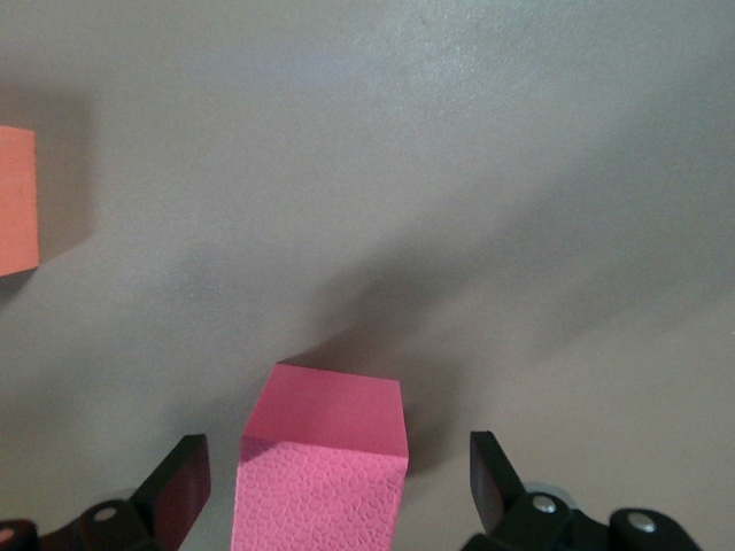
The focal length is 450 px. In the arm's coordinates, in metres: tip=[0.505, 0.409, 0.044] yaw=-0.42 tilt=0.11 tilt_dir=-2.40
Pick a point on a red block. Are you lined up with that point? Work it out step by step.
Red block: at (327, 460)
Spot straight below the gripper: (340, 439)
Offset right in the image ≈ -0.002 m
Offset up in the image ≈ 0.002 m
Image right, in the arm's axes = (cos(yaw), sin(yaw)) = (cos(-0.42), sin(-0.42)) = (0.913, -0.408)
Image up, in the arm's axes = (-sin(yaw), cos(yaw)) = (0.408, 0.913)
Move = offset right × image right + offset up × image up = -0.002 × (0.913, -0.408) + 0.002 × (0.408, 0.913) = (-0.001, 0.003) m
Goal = tip + move = (0.505, 0.409) + (-0.001, 0.003) = (0.504, 0.412) m
Distance to move = √((-0.001)² + 0.003²) = 0.003 m
Lined up (within 0.02 m)? 0.003 < 0.02, so yes
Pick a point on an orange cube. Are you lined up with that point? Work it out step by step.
Orange cube: at (14, 202)
Spot straight below the gripper: (340, 439)
Offset right in the image ≈ -0.137 m
Offset up in the image ≈ 0.086 m
Image right, in the arm's axes = (cos(yaw), sin(yaw)) = (cos(-0.42), sin(-0.42)) = (0.913, -0.408)
Image up, in the arm's axes = (-sin(yaw), cos(yaw)) = (0.408, 0.913)
Move = offset right × image right + offset up × image up = -0.137 × (0.913, -0.408) + 0.086 × (0.408, 0.913) = (-0.090, 0.134) m
Goal = tip + move = (0.505, 0.409) + (-0.090, 0.134) = (0.415, 0.543) m
Distance to move = √((-0.090)² + 0.134²) = 0.161 m
Lined up (within 0.02 m)? 0.161 ≥ 0.02, so no
